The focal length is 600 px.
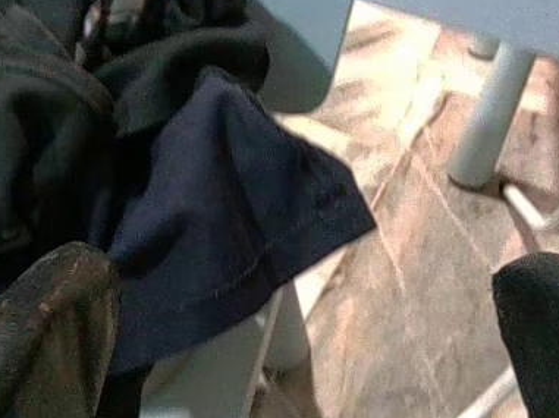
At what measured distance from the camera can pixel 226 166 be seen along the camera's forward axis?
260mm

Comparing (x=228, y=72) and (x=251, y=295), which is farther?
(x=228, y=72)

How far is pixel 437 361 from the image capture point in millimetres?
876

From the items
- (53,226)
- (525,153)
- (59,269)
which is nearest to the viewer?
(59,269)

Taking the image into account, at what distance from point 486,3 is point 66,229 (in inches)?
7.17

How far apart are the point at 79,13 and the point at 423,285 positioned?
0.770 metres

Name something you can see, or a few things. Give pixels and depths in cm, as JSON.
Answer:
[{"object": "navy cloth", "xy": [219, 214], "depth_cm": 24.8}]

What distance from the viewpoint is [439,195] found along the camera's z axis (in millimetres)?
1070

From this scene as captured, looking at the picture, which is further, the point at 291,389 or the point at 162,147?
the point at 291,389

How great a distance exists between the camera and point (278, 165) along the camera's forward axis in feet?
0.872

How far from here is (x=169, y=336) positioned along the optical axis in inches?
9.86

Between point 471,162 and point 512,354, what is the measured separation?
0.997m

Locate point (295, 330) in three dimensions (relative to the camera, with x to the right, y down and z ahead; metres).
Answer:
(0.022, 0.170, 0.816)

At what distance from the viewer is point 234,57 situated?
13.51 inches

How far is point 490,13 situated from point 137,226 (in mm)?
156

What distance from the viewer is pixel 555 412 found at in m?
0.084

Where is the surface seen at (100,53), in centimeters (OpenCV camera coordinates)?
(-9.1, -7.9, 30.3)

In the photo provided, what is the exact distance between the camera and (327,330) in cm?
90.6
